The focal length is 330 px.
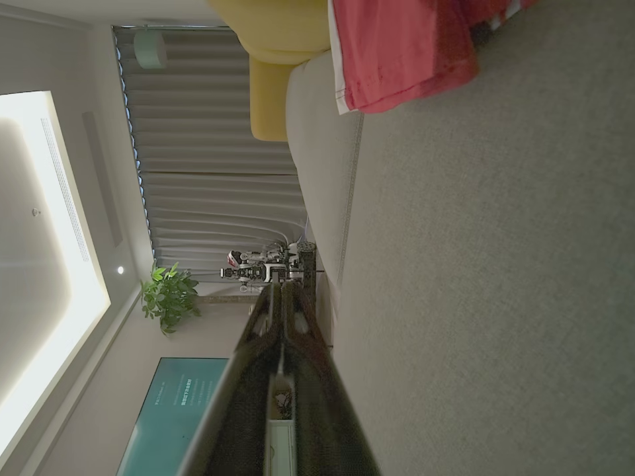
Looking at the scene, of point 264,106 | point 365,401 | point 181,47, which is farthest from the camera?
point 181,47

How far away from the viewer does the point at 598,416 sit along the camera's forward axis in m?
0.145

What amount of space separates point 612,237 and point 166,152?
14.099 ft

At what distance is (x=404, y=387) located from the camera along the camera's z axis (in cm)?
29.9

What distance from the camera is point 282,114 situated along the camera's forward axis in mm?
2830

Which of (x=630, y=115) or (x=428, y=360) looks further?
(x=428, y=360)

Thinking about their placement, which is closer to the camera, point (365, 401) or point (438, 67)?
point (438, 67)

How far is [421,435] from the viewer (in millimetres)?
273

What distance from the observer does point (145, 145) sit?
375.7cm

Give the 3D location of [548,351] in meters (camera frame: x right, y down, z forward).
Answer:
(0.107, 0.053, 0.164)

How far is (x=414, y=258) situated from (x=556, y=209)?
124 mm

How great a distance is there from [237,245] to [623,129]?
4472 millimetres

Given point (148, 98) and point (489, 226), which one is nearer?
point (489, 226)

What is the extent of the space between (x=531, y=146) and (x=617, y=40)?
49 millimetres

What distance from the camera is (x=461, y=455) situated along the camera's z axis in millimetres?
227

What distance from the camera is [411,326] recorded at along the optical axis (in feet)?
0.927

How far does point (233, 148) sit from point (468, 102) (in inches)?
156.65

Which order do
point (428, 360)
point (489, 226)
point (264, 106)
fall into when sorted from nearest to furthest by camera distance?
point (489, 226), point (428, 360), point (264, 106)

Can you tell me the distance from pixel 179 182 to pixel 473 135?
4.240 metres

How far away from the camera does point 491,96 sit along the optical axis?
19.1 centimetres

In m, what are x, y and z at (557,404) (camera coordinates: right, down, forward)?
(0.110, 0.077, 0.162)

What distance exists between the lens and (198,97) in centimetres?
362.9

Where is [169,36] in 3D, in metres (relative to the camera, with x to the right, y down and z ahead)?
(-1.585, -2.183, 3.347)
